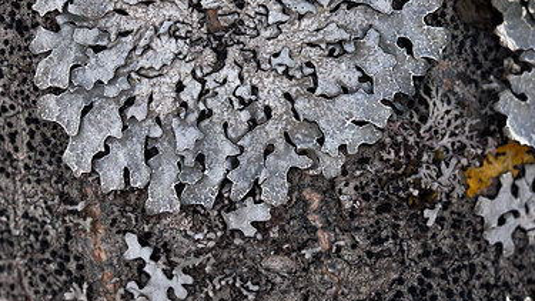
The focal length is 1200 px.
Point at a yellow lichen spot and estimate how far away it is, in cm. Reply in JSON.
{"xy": [498, 166], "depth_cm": 18.3}
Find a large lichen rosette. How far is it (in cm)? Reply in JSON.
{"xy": [218, 14], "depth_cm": 17.2}
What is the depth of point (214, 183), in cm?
17.5
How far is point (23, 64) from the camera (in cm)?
17.6
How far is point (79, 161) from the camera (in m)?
0.176
